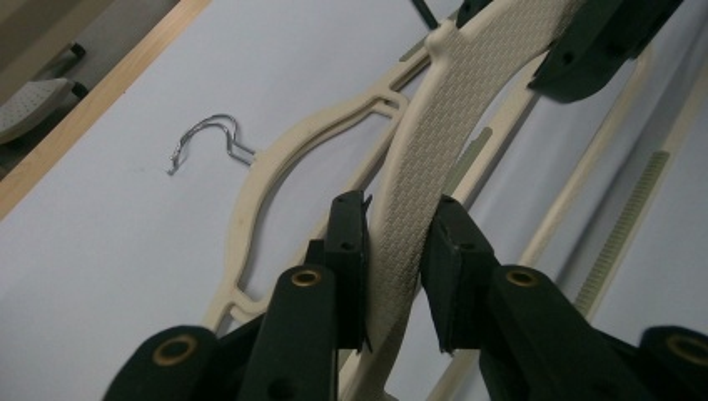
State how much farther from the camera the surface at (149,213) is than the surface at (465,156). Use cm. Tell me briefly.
5.3 cm farther.
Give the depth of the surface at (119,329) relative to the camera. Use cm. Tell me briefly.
It's 21.5 cm away.
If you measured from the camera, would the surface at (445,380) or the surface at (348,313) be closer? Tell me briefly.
Looks like the surface at (348,313).
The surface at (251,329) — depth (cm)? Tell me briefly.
Close to 6.9 cm.
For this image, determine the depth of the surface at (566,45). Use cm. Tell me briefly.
Maybe 7.7 cm.
